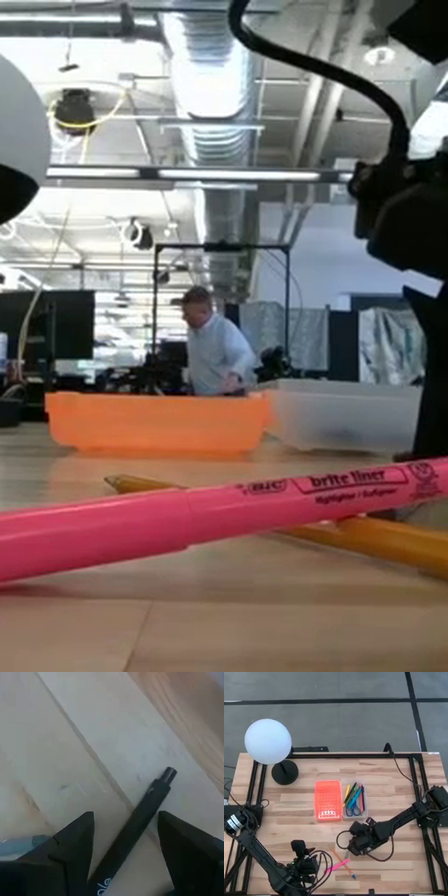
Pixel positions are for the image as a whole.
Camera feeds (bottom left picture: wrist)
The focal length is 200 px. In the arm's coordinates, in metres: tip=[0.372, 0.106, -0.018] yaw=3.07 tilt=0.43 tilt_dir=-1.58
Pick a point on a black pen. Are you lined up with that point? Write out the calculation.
Black pen: at (138, 820)
Going straight down, the gripper lands at: (126, 819)
Error right in the picture ≈ 0.006 m
Error up in the picture ≈ 0.000 m
Picture right, in the arm's axes = (cos(yaw), sin(yaw)) = (cos(3.07), sin(3.07)) = (-0.997, 0.072)
Picture up, in the arm's axes = (-sin(yaw), cos(yaw)) = (-0.072, -0.997)
Move = error right · picture right + error up · picture up = 0.006 · (-0.997, 0.072) + 0.000 · (-0.072, -0.997) = (-0.006, 0.000) m
Target = tip + move = (0.372, 0.106) + (-0.006, 0.000) = (0.366, 0.106) m
Distance to move = √((-0.006)² + 0.000²) = 0.006 m
Lined up (within 0.02 m)? 0.006 < 0.02, so yes
